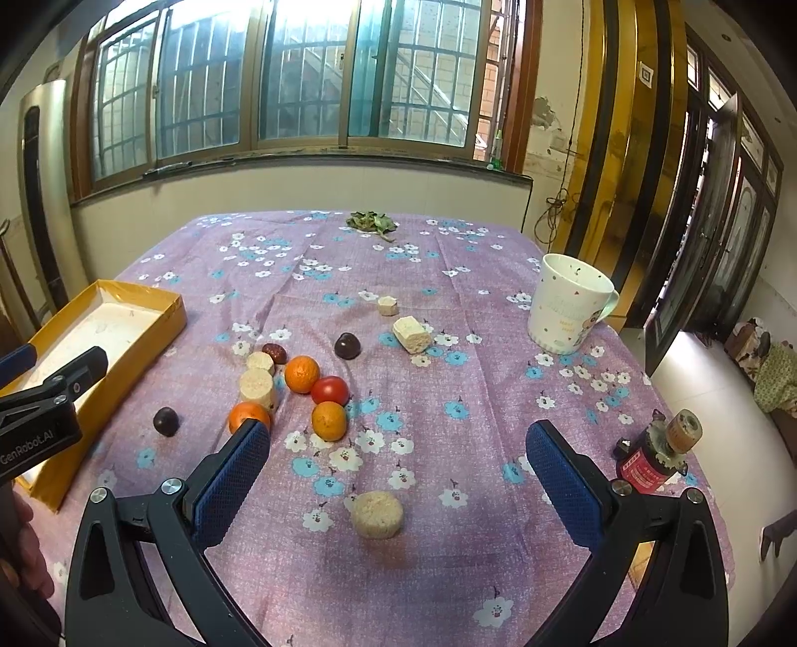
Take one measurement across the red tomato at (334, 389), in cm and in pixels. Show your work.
Real span: about 3.3 cm
Opposite edges: (311, 388), (350, 391)
Span in the image = sqrt((350 - 311)^2 + (391 - 388)^2) = 39 px
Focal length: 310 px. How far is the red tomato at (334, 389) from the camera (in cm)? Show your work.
Depth = focal length * real span / span in the image = 310 * 3.3 / 39 = 26.2 cm
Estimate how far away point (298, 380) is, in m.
0.257
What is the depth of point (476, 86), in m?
1.064
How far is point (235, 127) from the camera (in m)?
1.167
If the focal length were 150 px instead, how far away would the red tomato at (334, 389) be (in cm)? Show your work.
Depth = focal length * real span / span in the image = 150 * 3.3 / 39 = 12.7 cm
